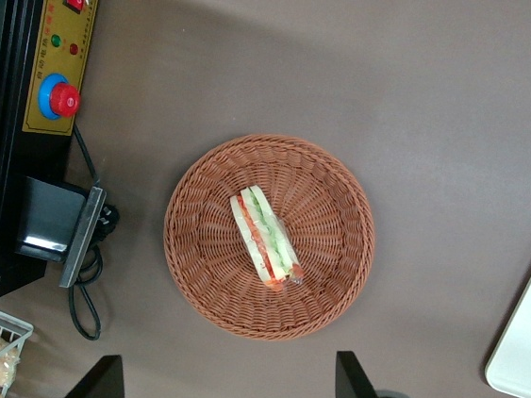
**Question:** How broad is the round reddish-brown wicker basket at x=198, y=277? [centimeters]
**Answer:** about 29.2 centimetres

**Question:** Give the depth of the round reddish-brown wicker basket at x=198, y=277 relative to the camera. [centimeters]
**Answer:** about 55.0 centimetres

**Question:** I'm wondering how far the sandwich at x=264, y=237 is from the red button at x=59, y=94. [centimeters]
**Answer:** about 30.9 centimetres

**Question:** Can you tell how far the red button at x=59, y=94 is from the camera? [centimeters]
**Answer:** about 45.0 centimetres

